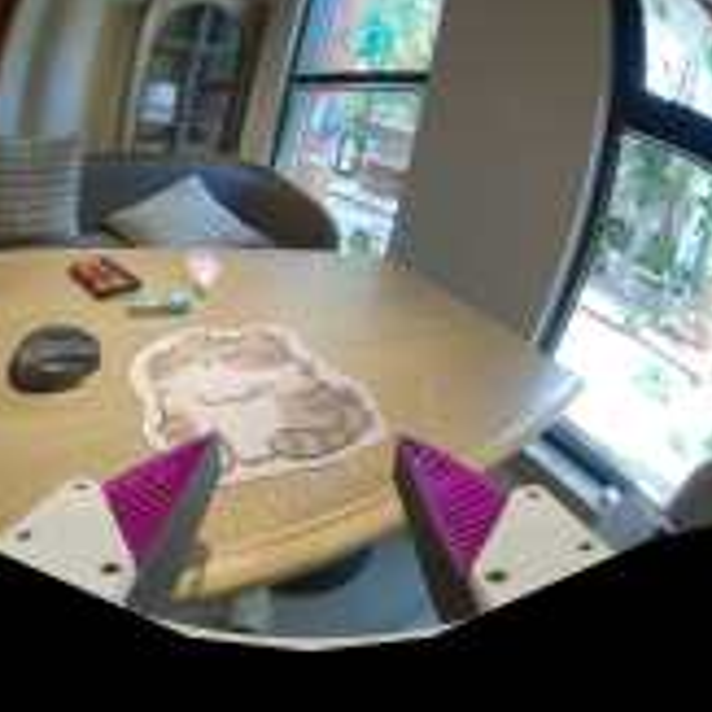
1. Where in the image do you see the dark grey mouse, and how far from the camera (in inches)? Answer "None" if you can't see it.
(54, 356), 11.5 inches
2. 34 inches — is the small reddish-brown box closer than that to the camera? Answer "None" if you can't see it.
yes
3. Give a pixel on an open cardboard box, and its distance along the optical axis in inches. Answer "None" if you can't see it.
None
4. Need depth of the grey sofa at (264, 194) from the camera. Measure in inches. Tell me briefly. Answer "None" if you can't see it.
Roughly 61.0 inches from the viewpoint.
